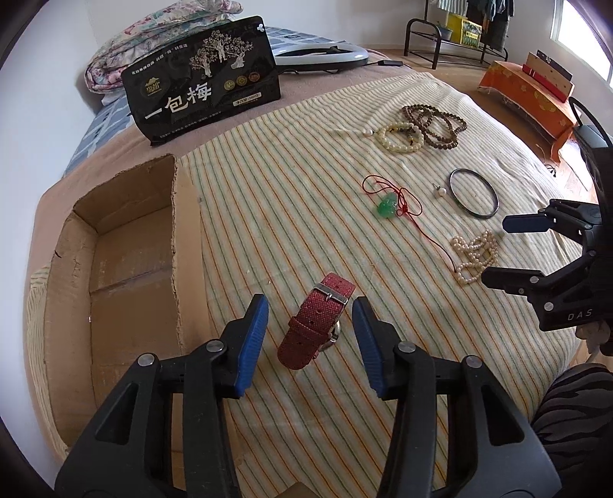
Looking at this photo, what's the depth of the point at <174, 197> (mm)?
~145 millimeters
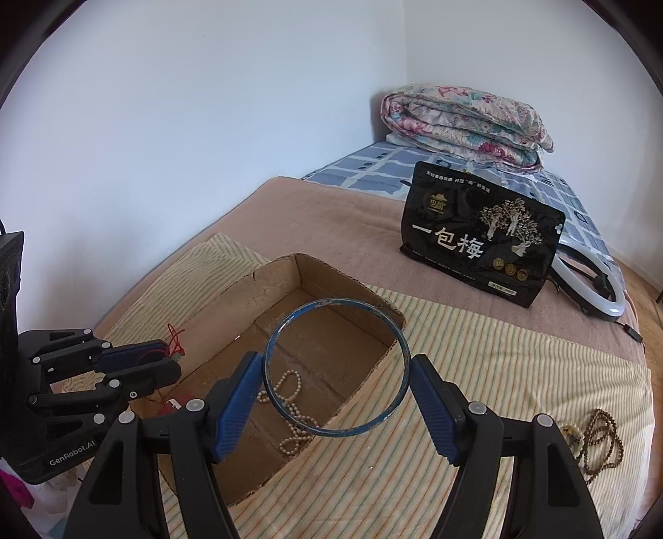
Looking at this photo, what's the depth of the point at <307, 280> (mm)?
~322 millimeters
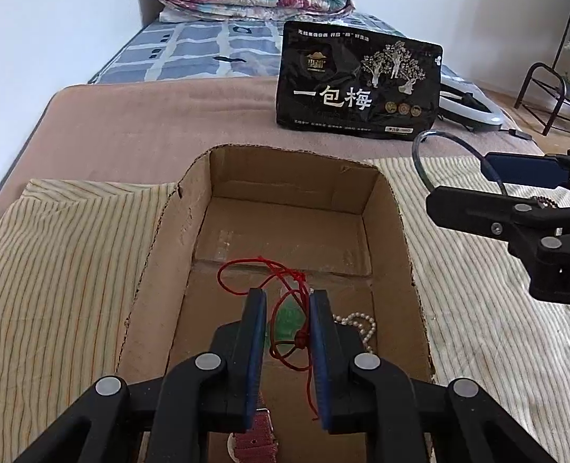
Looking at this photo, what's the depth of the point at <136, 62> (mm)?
~634 millimeters
